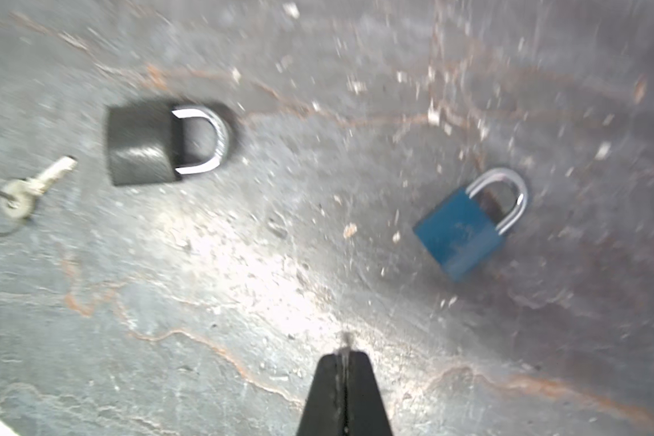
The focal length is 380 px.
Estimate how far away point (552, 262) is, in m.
0.149
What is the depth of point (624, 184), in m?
0.145
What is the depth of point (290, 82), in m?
0.161
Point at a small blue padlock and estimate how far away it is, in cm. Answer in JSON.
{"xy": [455, 231], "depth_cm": 14.2}
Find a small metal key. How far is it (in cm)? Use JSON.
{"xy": [21, 193], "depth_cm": 17.7}
